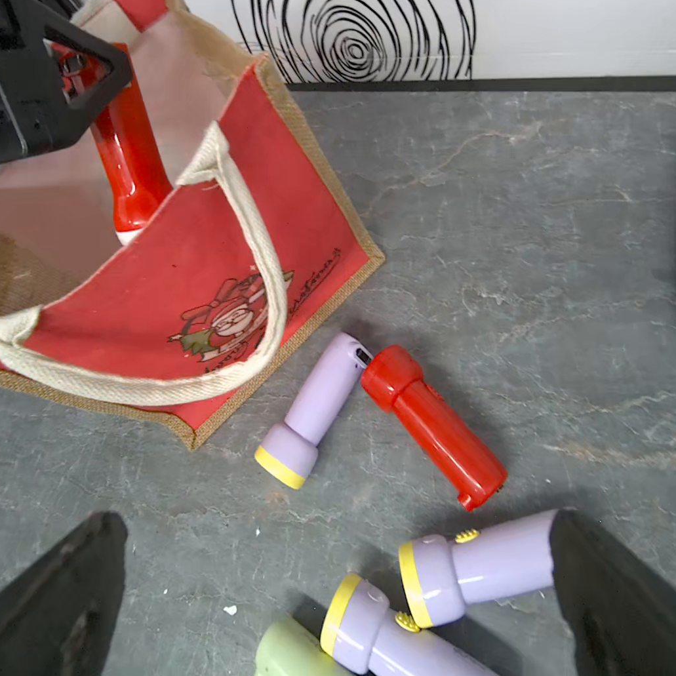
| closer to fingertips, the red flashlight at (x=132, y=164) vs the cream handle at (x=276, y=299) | The cream handle |
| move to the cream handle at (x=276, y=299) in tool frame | Left: 1.6 inches, down: 1.7 inches, forward: 7.1 inches |
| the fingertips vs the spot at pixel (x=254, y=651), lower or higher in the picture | Higher |
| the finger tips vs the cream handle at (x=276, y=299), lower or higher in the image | Lower |
